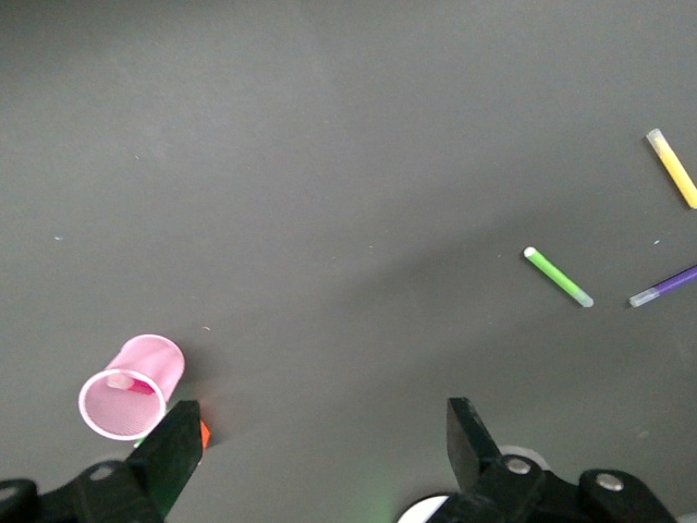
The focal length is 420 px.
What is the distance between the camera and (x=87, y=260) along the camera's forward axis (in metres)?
0.510

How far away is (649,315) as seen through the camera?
0.617 metres

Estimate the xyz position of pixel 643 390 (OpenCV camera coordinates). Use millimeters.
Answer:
(455, 195, 654)

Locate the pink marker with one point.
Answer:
(135,382)

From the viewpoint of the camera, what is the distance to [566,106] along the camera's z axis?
1.713 feet

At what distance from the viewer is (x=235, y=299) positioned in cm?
54.4

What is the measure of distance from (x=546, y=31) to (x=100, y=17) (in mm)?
499

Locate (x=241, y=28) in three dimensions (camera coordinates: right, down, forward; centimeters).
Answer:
(-12.2, -26.1, 46.0)

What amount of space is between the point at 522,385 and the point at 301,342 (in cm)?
33.6

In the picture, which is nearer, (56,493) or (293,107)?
(56,493)

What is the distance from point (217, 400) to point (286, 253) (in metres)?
0.231

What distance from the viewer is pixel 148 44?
1.490 ft

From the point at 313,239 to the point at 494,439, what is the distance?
1.385 feet

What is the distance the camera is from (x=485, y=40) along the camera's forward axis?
19.31 inches

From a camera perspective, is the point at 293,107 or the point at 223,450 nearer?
the point at 293,107

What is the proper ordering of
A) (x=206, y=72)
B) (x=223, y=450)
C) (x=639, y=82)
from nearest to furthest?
(x=206, y=72) → (x=639, y=82) → (x=223, y=450)

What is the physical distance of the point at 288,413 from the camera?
59.8 cm

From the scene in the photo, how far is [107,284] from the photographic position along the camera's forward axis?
20.47 inches
